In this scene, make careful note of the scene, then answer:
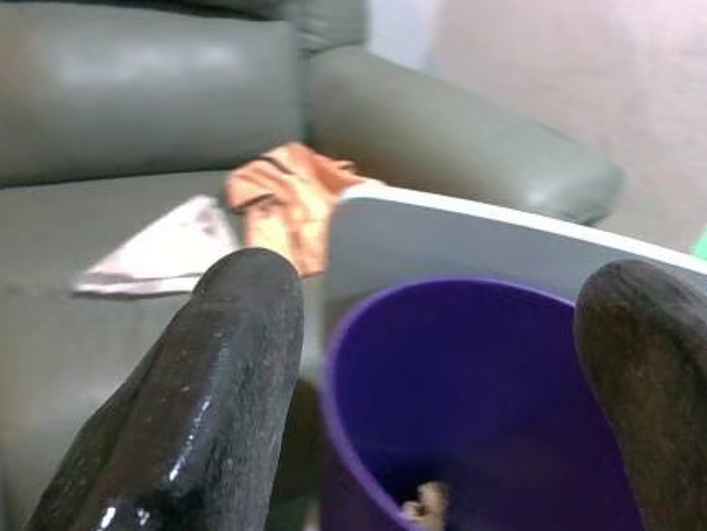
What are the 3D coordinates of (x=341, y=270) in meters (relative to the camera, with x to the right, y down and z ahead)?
(-0.010, 0.004, 0.588)

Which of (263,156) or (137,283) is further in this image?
(263,156)

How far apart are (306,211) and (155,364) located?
83.8 cm

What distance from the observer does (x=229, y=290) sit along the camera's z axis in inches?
3.27

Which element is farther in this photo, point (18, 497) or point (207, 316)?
point (18, 497)

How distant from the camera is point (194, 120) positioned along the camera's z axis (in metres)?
0.989

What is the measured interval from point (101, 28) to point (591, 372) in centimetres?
98.1

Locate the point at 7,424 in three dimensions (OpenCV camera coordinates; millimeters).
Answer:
(-290, 133, 586)

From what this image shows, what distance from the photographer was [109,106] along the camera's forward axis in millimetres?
924

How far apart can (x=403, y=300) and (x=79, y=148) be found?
59.4 cm

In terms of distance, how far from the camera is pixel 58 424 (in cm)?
59.7

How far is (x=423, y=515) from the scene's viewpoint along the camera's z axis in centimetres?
61.9

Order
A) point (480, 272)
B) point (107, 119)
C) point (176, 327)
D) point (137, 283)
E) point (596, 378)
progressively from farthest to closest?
point (107, 119), point (137, 283), point (480, 272), point (596, 378), point (176, 327)

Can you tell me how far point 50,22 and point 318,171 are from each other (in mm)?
411

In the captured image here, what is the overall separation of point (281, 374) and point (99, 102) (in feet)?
3.031

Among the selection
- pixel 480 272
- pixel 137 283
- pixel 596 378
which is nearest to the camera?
pixel 596 378

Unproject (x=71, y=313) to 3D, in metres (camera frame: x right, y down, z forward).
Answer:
(-0.287, 0.048, 0.702)

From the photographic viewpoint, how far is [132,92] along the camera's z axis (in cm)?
93.8

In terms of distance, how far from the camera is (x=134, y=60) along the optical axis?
942 mm

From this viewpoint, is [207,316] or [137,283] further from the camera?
[137,283]

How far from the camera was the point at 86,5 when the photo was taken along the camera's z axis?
0.936 m

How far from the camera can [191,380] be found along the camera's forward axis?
0.066m
